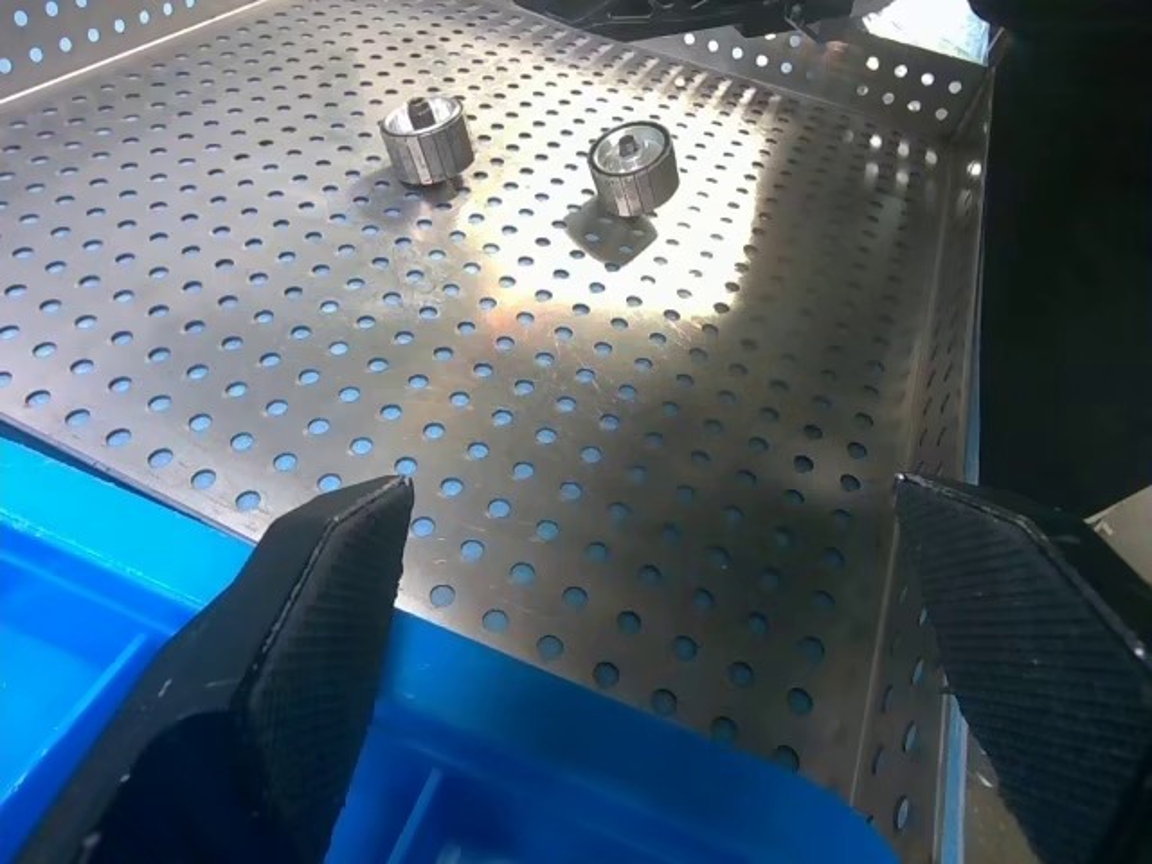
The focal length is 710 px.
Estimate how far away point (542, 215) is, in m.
0.302
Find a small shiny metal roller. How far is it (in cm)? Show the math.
Position in the image: (634, 157)
Edge pixels: (595, 180), (673, 158)
Span in pixels = √((673 − 595)² + (180 − 158)²) = 81 px
Real span ≈ 3.4 cm
Distance from the camera = focal length × real span / span in pixels = 710 × 3.4 / 81 = 29.8 cm
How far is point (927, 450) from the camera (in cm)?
21.8
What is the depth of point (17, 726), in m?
0.130
